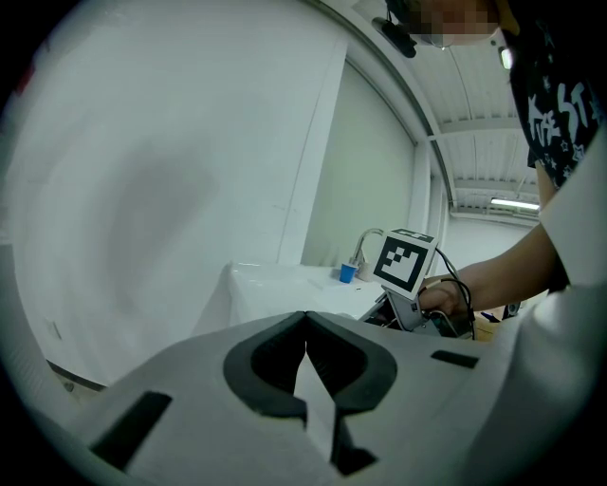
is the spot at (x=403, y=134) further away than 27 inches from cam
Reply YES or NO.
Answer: YES
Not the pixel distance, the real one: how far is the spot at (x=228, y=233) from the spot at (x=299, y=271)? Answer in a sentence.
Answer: The 3D distance between the spot at (x=228, y=233) and the spot at (x=299, y=271) comes to 11.0 inches.
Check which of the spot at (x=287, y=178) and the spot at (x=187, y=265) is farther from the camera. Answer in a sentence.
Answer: Comparing the spot at (x=287, y=178) with the spot at (x=187, y=265), the object at greater depth is the spot at (x=287, y=178).
